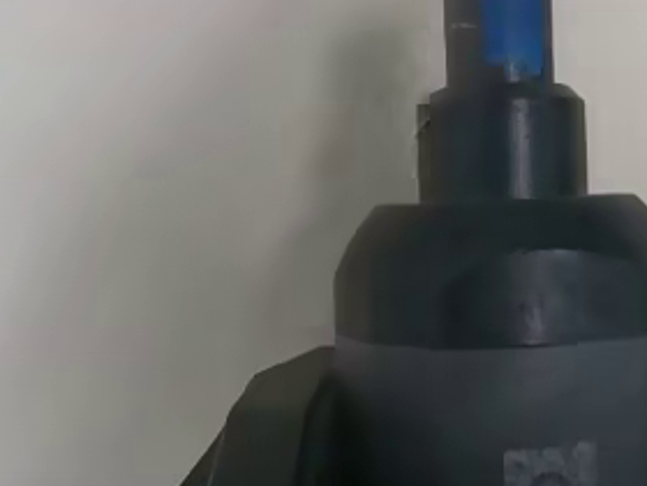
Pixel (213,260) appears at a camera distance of 13.3 centimeters.
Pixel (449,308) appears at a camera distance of 7.6 centimeters.
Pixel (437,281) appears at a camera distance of 7.7 centimeters.
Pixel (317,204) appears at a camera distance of 13.3 centimeters.
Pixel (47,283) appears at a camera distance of 13.4 centimeters.
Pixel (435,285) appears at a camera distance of 7.7 centimeters.
